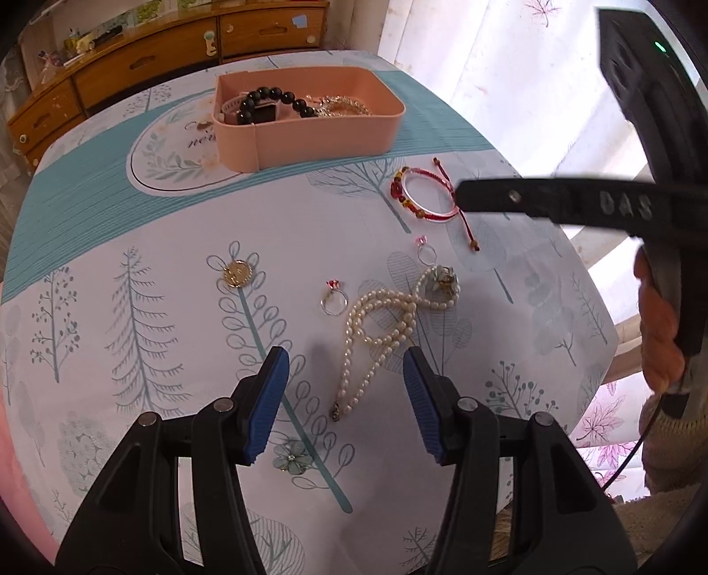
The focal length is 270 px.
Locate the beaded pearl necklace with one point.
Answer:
(376, 336)

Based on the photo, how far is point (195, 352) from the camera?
0.143 m

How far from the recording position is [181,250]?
0.171m

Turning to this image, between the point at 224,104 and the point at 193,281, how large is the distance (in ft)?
0.665

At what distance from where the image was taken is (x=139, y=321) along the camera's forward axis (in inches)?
5.64

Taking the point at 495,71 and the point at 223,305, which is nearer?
the point at 223,305

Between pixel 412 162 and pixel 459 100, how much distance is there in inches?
10.37

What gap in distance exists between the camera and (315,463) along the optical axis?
0.127 m

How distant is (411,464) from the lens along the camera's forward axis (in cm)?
13.3

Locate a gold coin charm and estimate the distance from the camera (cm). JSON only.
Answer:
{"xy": [238, 273], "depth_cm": 16.5}

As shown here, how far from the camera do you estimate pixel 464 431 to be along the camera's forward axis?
6.6 centimetres

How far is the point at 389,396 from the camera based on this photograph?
0.151m

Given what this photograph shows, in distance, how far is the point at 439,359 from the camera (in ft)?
0.541

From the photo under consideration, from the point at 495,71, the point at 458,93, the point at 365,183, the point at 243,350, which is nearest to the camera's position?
the point at 243,350

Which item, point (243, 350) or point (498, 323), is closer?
point (243, 350)

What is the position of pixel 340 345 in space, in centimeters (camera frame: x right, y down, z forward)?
(-0.4, 4.1, 16.0)

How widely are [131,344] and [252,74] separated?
284 mm

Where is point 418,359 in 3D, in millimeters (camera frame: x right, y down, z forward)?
(29, 33, 104)

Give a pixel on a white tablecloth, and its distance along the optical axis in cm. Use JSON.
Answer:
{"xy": [146, 248], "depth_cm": 16.6}

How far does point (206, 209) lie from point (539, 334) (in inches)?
11.44
